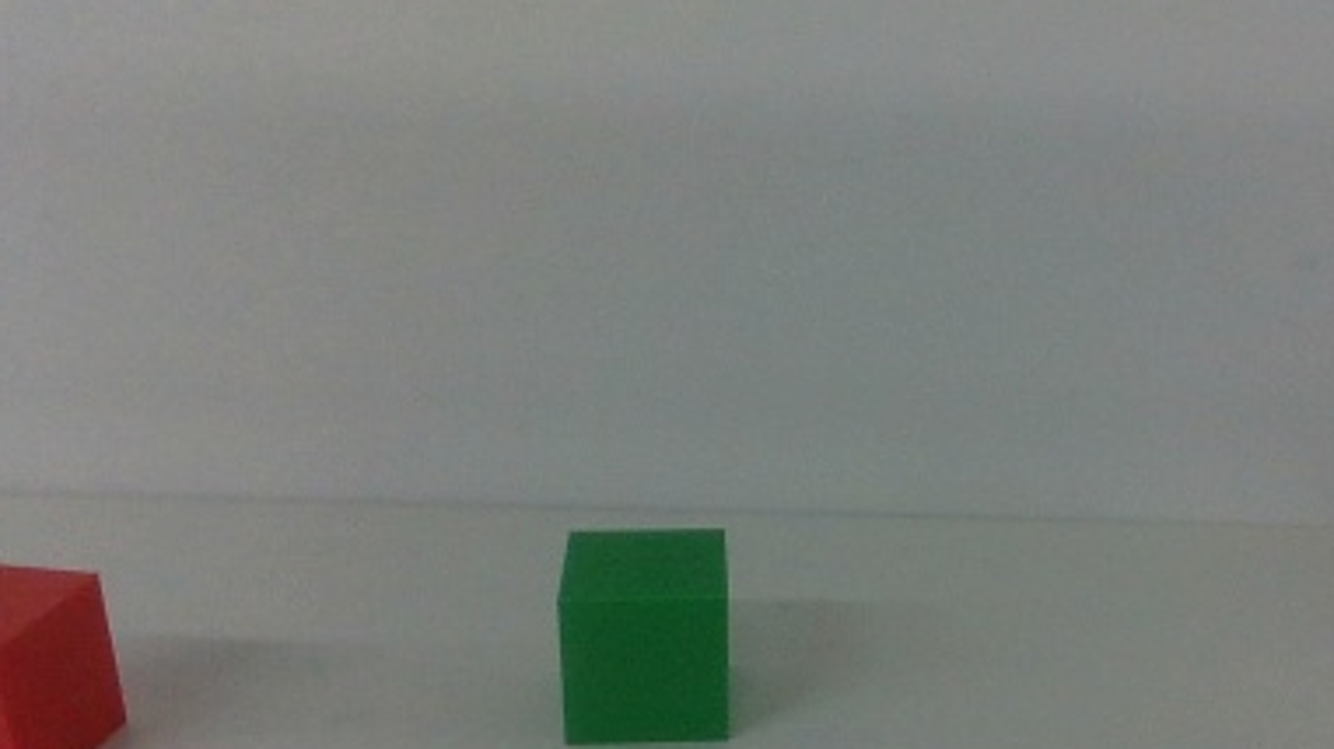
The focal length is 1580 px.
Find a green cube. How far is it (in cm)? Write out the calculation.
Position in the image: (645, 579)
Edges: (640, 534), (646, 740)
Size in the image = √((646 - 640)² + (740 - 534)²) = 206 px
Actual size ≈ 6.7 cm
Distance = focal length × actual size / size in the image = 1580 × 6.7 / 206 = 51.4 cm
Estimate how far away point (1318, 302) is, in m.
0.64
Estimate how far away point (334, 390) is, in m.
0.65
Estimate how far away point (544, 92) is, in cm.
59.6
